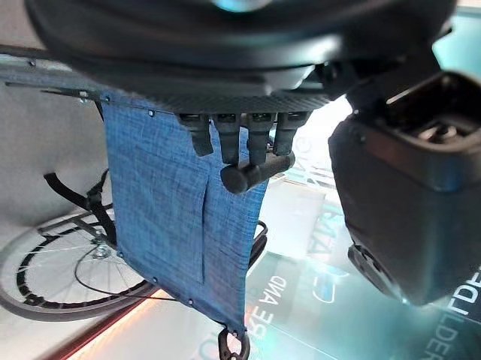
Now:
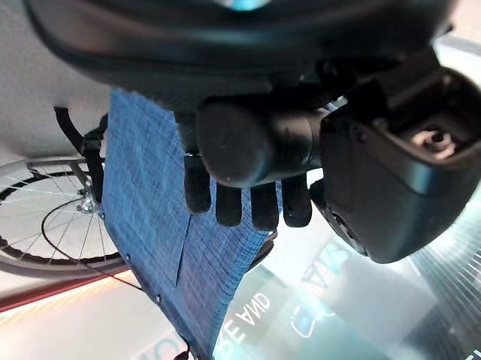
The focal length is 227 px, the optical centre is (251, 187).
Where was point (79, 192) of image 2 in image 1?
[91, 242]
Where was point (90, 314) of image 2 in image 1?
[132, 344]
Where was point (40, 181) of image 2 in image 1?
[54, 242]
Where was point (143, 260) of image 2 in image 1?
[169, 276]
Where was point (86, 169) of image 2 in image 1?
[94, 221]
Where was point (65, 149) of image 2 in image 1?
[66, 209]
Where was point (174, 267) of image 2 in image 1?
[199, 269]
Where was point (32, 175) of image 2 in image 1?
[45, 239]
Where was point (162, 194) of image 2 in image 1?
[175, 219]
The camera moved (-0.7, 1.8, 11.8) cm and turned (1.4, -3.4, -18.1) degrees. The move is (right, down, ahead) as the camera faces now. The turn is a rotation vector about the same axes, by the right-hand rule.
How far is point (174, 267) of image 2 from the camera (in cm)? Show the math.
In image 1: (199, 269)
Lens distortion: small
Without the rotation = (199, 269) rotated by (-1.4, 3.4, 18.1) degrees = (189, 256)
Parallax in x = 189 - 174 = 15 px
Pixels from centre = 189 - 251 = -62 px
Depth = (focal length * move right - pixels from centre * move ahead) / parallax = (227 * (-0.7) - (-62) * 11.8) / 15 = (-158.9 - (-731.6)) / 15 = 572.7 / 15 = 38.2 cm
